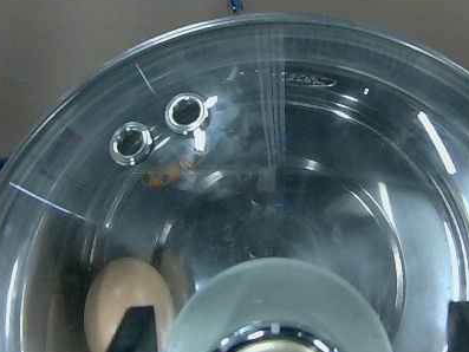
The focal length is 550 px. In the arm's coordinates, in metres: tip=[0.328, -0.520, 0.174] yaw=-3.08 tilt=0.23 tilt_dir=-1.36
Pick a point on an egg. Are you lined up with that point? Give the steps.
Egg: pixel (128, 282)
Going straight down, the gripper lands at: (299, 325)
Offset right in the image ≈ -0.077 m
Offset up in the image ≈ -0.001 m
Image right, in the arm's axes = (cos(yaw), sin(yaw)) = (cos(-3.08), sin(-3.08)) = (-0.998, -0.062)
Image up, in the arm's axes = (-sin(yaw), cos(yaw)) = (0.062, -0.998)
Move = offset right × image right + offset up × image up = -0.077 × (-0.998, -0.062) + (-0.001) × (0.062, -0.998) = (0.077, 0.006) m
Goal = tip + move = (0.328, -0.520) + (0.077, 0.006) = (0.405, -0.514) m
Length of the move = √(0.077² + 0.006²) = 0.077 m
Lined up (within 0.02 m)? 0.077 ≥ 0.02, so no
